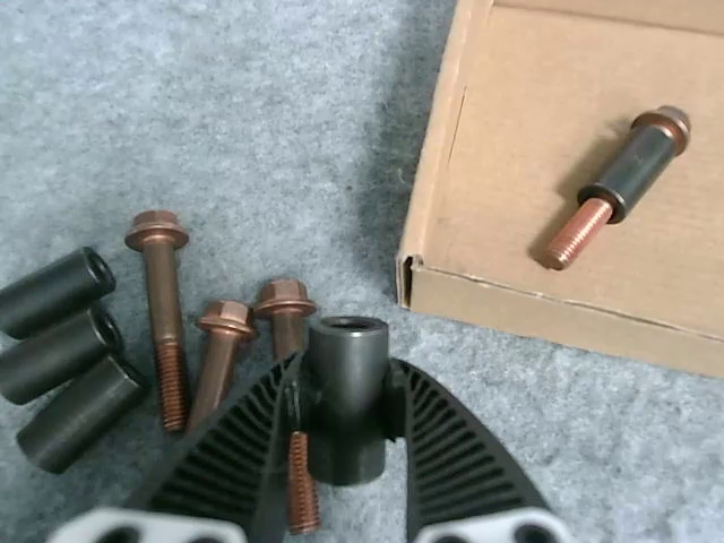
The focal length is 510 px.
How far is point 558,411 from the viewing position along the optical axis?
0.517 ft

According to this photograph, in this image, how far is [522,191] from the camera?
0.190 m

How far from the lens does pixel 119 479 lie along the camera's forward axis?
154 millimetres

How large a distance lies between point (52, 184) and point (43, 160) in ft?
0.045

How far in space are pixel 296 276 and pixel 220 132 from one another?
7.3 cm

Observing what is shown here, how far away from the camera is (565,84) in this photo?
8.27 inches

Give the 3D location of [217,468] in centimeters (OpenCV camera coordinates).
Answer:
(-2.6, 3.2, 8.5)

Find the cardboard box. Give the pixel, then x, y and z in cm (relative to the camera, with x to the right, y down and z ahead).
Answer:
[487, 137], at (4.4, -5.3, 20.0)

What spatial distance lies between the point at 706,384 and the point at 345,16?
0.204 metres

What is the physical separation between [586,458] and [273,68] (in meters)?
0.191

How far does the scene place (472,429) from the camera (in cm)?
9.4

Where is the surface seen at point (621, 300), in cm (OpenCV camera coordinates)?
(8.2, 0.9, 17.1)

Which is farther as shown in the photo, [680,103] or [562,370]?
[680,103]

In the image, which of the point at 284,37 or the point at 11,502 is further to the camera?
the point at 284,37

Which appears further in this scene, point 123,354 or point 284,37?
point 284,37

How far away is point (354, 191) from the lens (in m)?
0.193

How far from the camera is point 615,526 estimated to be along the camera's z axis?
0.144 meters

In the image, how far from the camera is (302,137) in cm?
20.4
